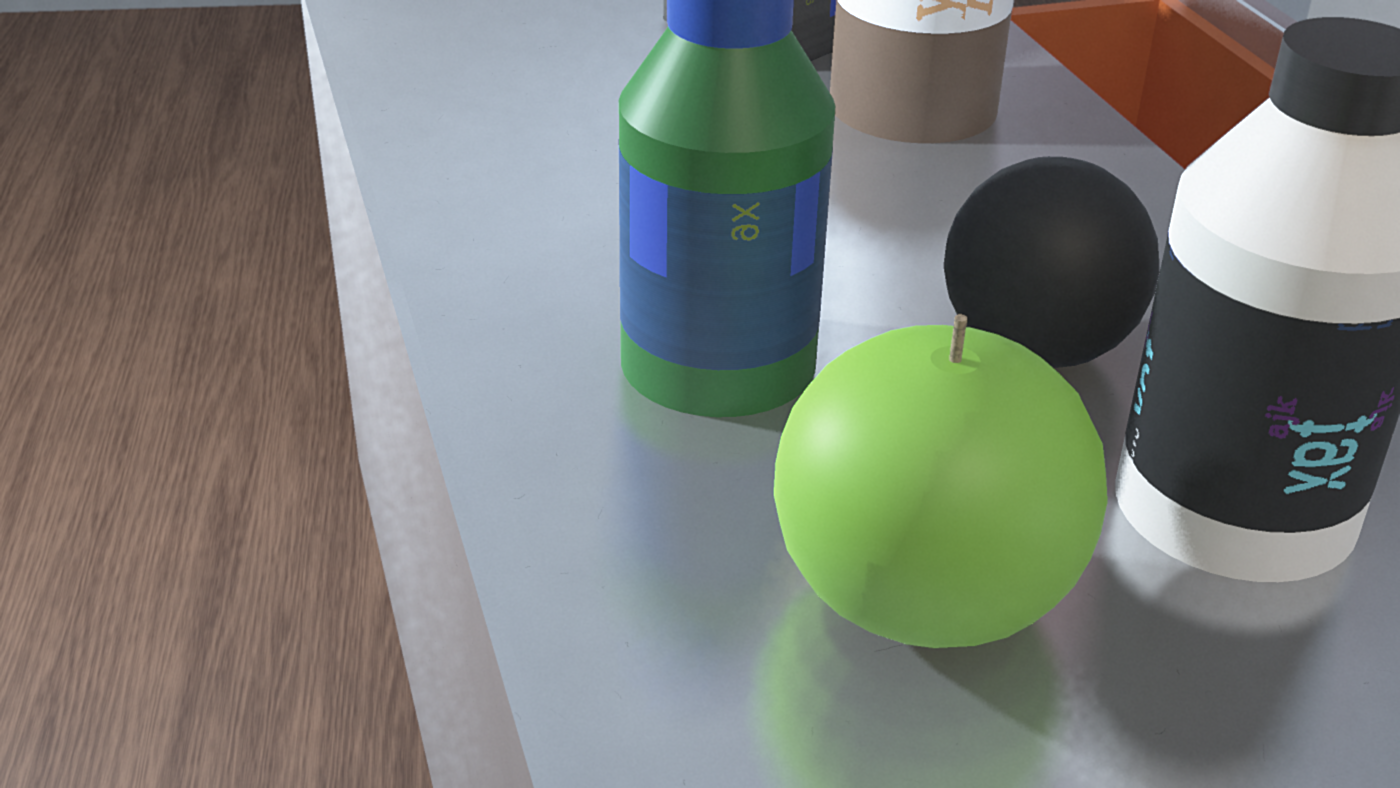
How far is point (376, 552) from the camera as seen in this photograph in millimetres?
757

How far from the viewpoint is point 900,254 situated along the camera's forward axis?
0.499 m

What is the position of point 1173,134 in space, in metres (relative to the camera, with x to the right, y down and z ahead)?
(0.225, -0.123, 0.777)

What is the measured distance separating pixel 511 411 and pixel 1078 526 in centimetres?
16.1

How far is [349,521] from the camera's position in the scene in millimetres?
775

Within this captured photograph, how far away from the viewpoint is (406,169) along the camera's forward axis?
537 mm

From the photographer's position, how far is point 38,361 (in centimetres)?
87.8

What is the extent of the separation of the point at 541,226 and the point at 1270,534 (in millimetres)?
240

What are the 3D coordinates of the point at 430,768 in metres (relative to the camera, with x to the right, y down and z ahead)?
(-0.106, 0.147, 0.641)

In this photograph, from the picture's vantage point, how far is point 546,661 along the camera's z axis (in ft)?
1.160

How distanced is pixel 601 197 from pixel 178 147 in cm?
65.0

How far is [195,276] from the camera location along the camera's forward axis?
3.123 feet

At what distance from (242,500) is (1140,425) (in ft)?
1.696

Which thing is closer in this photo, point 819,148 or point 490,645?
point 490,645

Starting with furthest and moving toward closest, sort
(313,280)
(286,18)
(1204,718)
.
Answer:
(286,18), (313,280), (1204,718)

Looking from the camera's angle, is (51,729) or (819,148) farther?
(51,729)

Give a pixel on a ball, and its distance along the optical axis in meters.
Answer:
(1053, 259), 0.413 meters

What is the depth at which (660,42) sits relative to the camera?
0.395 meters
